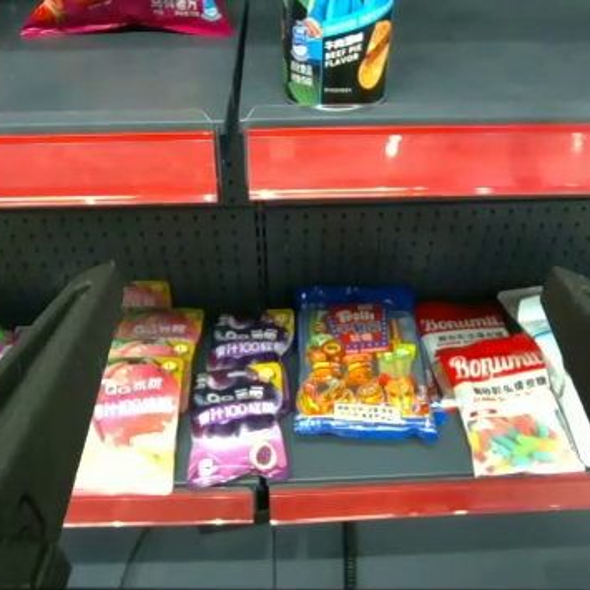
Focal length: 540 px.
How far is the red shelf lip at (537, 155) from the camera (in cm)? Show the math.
Physical size ≈ 3.9 cm
Endpoints: (537, 124), (538, 194)
Apparent size = √((538 - 537)² + (194 - 124)²) = 70 px
Depth = focal length · physical size / apparent size = 540 · 3.9 / 70 = 30.1 cm
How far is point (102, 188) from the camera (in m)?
0.308
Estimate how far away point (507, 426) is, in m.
0.614
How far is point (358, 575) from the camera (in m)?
0.894
